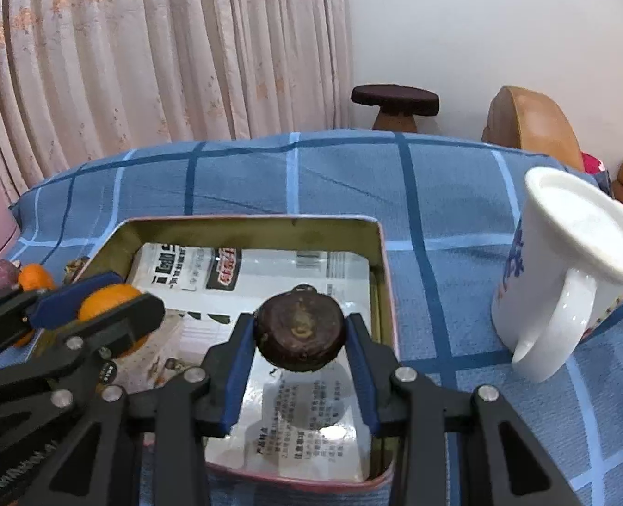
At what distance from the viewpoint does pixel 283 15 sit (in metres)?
1.294

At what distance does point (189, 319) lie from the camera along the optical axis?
0.177 meters

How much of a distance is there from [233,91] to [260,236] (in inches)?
53.06

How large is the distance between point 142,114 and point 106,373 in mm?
1195

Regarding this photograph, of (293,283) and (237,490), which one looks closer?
(237,490)

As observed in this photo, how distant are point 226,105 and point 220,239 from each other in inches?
52.04

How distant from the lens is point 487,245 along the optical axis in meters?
0.205

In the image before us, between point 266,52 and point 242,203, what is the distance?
5.062 ft

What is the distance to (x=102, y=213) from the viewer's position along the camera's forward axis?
0.879ft

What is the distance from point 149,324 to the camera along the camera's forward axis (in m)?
0.109

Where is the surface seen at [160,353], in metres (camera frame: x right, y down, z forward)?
(-0.096, 0.065, 0.156)

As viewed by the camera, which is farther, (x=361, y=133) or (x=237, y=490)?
(x=361, y=133)

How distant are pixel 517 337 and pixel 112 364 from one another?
26.0cm

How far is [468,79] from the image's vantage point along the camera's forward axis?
1639 mm

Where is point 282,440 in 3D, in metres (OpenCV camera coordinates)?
(-0.013, 0.093, 0.117)

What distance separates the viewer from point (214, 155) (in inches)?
10.40

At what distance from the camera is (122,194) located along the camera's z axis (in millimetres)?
267

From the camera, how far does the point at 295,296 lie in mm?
119

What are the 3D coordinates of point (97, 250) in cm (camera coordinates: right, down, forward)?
(-15.7, -0.1, 16.6)

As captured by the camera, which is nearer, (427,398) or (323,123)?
(427,398)

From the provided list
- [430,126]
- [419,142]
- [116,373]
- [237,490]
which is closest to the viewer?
[237,490]

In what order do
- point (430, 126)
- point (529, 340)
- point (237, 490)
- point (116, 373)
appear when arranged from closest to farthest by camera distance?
point (237, 490) → point (529, 340) → point (116, 373) → point (430, 126)

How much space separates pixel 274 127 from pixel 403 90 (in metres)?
0.949
